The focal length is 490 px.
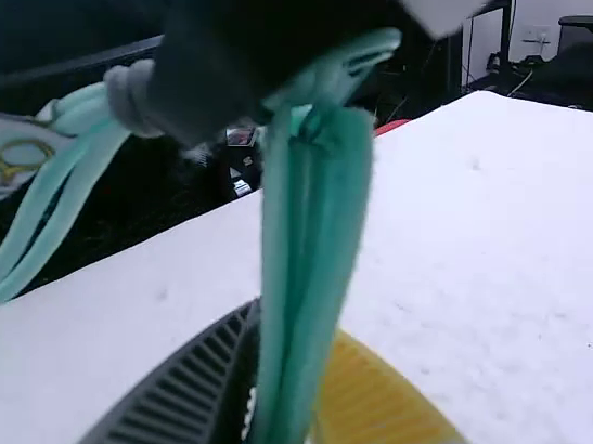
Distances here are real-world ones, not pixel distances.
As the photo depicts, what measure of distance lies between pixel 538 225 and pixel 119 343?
399 mm

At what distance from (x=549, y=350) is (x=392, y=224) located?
20.8 centimetres

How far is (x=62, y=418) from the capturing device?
35.8 cm

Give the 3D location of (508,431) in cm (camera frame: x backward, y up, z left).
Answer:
(-29.1, -12.4, -12.6)

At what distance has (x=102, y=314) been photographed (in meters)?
0.460

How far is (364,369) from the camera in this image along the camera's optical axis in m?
0.111

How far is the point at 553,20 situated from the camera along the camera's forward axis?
253.7 centimetres

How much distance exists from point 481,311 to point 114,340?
0.306 m

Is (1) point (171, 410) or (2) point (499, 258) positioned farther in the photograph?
(2) point (499, 258)

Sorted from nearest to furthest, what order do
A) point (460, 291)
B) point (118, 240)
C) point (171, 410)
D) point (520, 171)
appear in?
point (171, 410) < point (460, 291) < point (520, 171) < point (118, 240)

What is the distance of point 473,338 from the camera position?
1.176ft

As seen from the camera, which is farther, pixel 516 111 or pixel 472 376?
pixel 516 111

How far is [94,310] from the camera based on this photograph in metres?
0.469

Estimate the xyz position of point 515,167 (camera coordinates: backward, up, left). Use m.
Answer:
(-0.581, 0.065, -0.260)

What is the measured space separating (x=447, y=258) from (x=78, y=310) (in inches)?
13.85

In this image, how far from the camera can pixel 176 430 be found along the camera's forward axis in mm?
87

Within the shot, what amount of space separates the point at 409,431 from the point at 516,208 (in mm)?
464

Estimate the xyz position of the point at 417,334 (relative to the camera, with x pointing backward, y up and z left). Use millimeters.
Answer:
(-372, -85, -92)

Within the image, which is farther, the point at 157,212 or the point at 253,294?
the point at 157,212

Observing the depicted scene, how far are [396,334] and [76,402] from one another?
9.68 inches

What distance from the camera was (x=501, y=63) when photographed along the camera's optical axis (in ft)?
8.121

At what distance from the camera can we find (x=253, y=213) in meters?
0.583

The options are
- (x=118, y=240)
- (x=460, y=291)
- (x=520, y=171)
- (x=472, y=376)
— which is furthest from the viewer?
(x=118, y=240)
